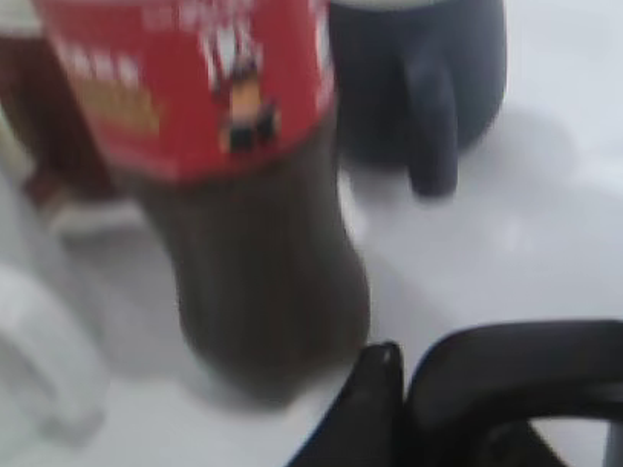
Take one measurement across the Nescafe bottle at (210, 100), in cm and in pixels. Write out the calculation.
Physical size ≈ 5.5 cm
Opposite edges: (98, 142), (328, 57)
Size in the image = sqrt((328 - 98)^2 + (142 - 57)^2) = 245 px
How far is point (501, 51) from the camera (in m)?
0.314
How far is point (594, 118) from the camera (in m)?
0.344
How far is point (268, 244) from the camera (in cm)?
19.5
